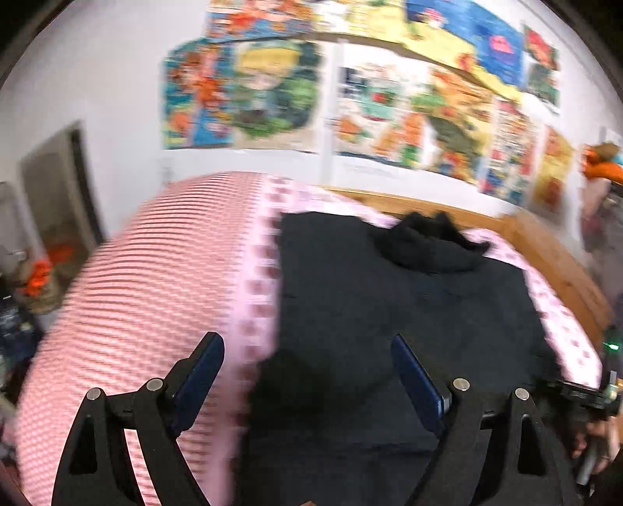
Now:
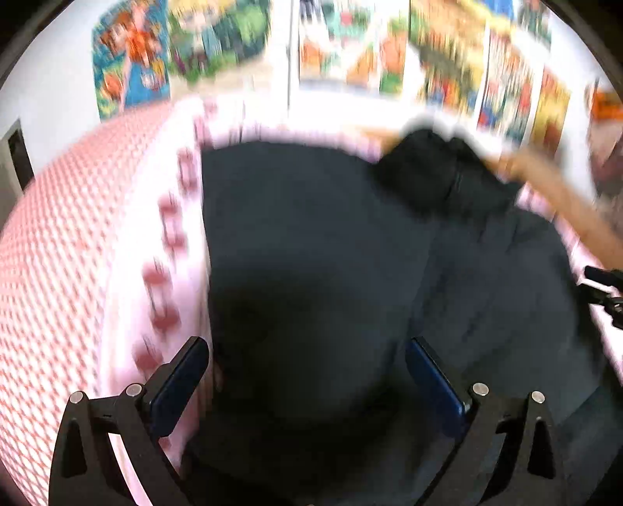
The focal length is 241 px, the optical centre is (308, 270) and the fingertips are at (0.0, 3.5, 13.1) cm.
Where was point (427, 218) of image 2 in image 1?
[410, 274]
